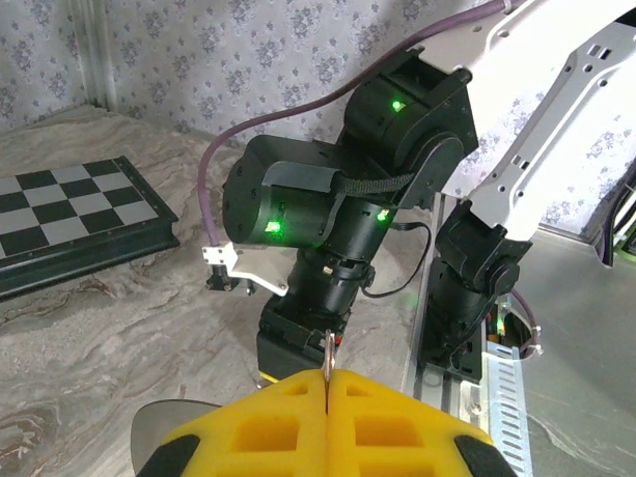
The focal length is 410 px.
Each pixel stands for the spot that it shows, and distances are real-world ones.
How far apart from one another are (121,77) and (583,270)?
94.8 cm

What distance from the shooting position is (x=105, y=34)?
0.807 meters

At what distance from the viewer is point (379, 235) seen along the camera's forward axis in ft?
0.977

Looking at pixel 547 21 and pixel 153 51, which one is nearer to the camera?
pixel 547 21

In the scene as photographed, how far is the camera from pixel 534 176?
364mm

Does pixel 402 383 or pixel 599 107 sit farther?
pixel 402 383

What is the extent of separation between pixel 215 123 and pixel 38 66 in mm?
322

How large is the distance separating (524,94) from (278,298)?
54.9 centimetres

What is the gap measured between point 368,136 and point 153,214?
34.3cm

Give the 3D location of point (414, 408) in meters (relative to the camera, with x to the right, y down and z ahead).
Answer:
(0.017, 0.030, 0.072)

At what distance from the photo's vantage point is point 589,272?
0.646m

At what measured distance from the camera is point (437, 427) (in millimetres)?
65

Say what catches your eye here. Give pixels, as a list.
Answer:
- keyring (328, 354)

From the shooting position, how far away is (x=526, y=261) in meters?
0.638

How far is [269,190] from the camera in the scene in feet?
0.784

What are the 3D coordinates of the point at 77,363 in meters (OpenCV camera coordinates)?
(-0.226, 0.117, 0.378)

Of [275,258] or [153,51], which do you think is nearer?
[275,258]

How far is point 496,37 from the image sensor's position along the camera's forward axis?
9.98 inches
